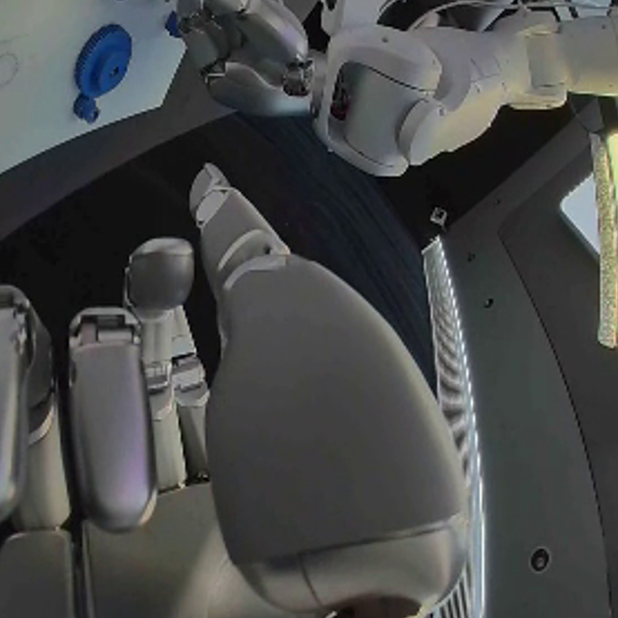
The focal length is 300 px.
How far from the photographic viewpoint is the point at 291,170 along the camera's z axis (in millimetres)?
1516

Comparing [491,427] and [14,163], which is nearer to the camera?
[14,163]

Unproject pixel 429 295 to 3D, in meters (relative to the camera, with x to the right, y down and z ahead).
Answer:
(1.061, -0.090, 2.583)

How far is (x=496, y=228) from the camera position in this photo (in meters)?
2.388

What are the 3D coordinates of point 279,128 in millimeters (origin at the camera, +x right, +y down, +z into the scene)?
(-139, -842, 1633)

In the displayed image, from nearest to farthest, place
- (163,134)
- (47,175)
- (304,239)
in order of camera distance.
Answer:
(47,175) < (163,134) < (304,239)

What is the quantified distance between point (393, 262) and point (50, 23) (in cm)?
224.4

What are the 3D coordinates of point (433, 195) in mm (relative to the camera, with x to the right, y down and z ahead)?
(1237, -857, 2774)

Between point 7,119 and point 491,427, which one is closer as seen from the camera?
point 7,119

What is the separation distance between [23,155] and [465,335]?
232.7 cm

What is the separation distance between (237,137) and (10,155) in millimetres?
1198

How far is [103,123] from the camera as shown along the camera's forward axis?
0.259 meters

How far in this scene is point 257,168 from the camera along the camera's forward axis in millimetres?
1270

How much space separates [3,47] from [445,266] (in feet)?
9.653

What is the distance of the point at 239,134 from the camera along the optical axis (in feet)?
4.133

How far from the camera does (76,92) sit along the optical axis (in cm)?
18.9

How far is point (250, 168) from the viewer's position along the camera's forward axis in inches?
48.18

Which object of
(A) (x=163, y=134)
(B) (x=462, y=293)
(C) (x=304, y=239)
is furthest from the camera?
(B) (x=462, y=293)

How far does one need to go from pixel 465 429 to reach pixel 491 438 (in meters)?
0.178

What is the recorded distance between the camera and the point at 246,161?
3.993 ft

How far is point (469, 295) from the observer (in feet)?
7.307

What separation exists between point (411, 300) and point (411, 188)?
1018 mm

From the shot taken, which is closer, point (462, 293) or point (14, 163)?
point (14, 163)
